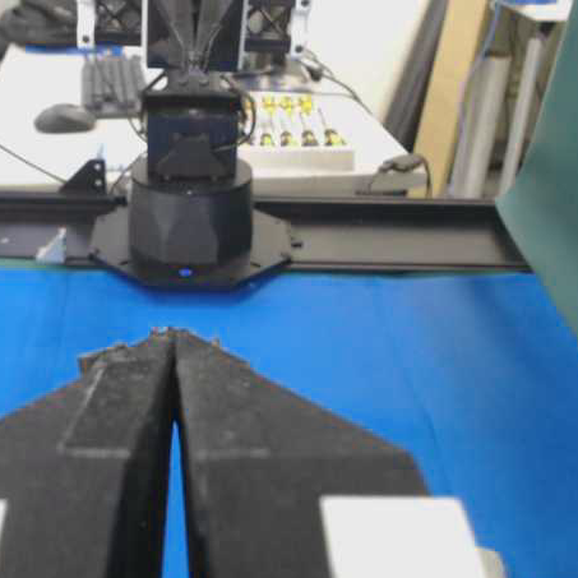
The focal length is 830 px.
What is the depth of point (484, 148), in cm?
275.3
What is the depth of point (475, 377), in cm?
68.0
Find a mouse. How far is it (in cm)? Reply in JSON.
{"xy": [64, 118], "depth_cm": 132.2}
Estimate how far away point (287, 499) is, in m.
0.07
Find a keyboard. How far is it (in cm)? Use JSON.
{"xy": [115, 87], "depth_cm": 147.7}
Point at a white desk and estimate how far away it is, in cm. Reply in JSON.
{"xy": [24, 142], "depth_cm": 127.5}
